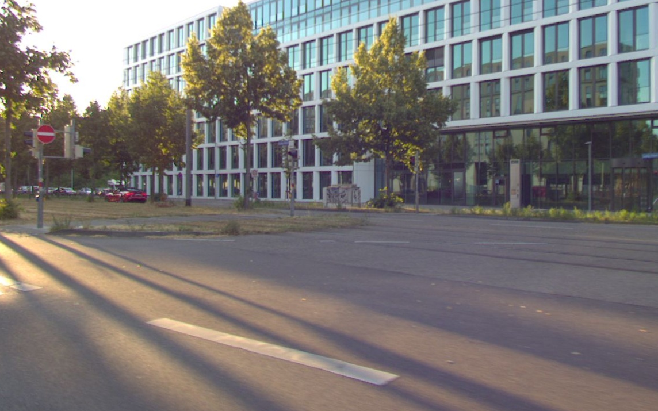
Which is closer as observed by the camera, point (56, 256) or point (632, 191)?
point (56, 256)

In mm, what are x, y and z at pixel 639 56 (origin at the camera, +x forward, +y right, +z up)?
(37098, 20224, 9469)

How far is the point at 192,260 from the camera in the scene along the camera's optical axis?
10863 mm

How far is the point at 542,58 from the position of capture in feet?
138

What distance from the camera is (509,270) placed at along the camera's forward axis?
909cm

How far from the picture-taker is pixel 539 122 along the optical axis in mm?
42409

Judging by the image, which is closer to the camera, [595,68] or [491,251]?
[491,251]

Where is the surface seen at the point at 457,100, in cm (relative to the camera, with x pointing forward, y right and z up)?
(3664, 826, 660)

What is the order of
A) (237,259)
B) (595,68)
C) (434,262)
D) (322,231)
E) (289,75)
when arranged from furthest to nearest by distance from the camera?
(595,68) → (289,75) → (322,231) → (237,259) → (434,262)

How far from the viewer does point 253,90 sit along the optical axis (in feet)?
91.9

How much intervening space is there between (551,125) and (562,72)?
4.17 m

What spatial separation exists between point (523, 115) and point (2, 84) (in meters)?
35.5

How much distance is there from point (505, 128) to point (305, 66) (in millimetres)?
24208

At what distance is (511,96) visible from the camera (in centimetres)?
4405

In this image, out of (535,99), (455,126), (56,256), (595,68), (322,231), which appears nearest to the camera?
(56,256)

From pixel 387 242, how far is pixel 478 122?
34742 millimetres

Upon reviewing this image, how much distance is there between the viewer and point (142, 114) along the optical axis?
34379 millimetres

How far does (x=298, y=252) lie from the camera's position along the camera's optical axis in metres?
11.8

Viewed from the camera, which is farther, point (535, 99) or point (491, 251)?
point (535, 99)

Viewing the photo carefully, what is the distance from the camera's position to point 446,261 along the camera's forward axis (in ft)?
33.1

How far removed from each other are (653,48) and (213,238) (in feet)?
111

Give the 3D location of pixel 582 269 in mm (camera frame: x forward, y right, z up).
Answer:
(8976, 3925, -959)

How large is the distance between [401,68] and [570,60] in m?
13.9
